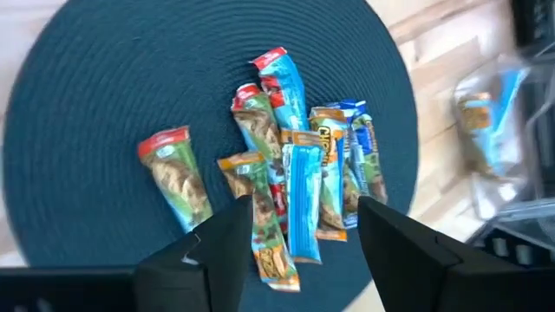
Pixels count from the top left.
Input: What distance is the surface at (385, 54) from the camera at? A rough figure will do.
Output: approx. 0.30 meters
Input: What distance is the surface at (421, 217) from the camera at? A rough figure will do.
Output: approx. 0.36 meters
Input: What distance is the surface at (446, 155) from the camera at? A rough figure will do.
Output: approx. 0.37 meters
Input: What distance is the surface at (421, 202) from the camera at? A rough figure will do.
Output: approx. 0.36 meters
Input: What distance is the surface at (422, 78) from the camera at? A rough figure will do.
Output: approx. 0.34 meters
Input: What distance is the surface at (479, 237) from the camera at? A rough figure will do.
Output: approx. 0.43 meters
